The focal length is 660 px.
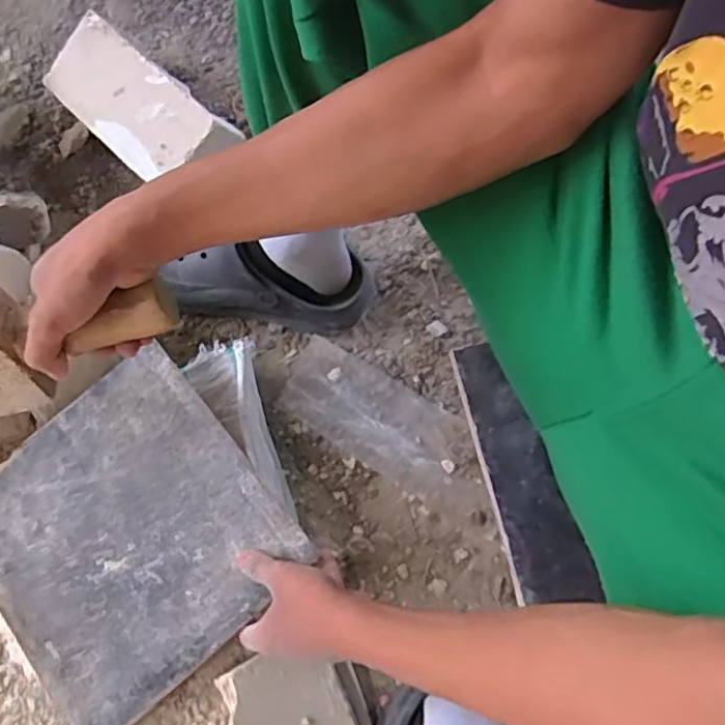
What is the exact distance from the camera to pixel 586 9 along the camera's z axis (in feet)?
0.947

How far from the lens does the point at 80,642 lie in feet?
1.777

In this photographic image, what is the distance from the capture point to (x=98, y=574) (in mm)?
554

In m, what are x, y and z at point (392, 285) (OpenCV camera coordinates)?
(0.028, -0.086, 0.718)

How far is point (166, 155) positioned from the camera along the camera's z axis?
2.146 ft

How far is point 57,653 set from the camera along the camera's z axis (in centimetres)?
53.8

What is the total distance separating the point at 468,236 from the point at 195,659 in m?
0.398

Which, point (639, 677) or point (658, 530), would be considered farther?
point (658, 530)

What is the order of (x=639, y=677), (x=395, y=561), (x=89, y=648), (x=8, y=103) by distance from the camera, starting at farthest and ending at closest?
(x=8, y=103), (x=395, y=561), (x=89, y=648), (x=639, y=677)

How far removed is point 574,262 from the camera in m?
0.404

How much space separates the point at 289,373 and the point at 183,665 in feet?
0.929

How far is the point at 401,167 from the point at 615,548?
0.260 m

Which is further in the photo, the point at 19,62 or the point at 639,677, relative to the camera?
the point at 19,62

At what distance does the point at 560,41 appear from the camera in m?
0.306

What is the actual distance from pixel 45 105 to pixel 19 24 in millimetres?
125

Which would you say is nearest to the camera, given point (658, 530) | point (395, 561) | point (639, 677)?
point (639, 677)

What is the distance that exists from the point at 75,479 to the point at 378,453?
0.292m

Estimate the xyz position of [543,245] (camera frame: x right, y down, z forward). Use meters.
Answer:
(0.107, -0.073, 0.416)

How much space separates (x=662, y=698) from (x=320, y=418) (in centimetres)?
40.5

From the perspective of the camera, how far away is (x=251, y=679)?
22.05 inches

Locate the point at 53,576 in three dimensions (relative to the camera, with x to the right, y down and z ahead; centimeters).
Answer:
(-26.7, 18.3, 55.1)

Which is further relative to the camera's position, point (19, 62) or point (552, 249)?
point (19, 62)

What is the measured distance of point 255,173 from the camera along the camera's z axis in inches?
14.34
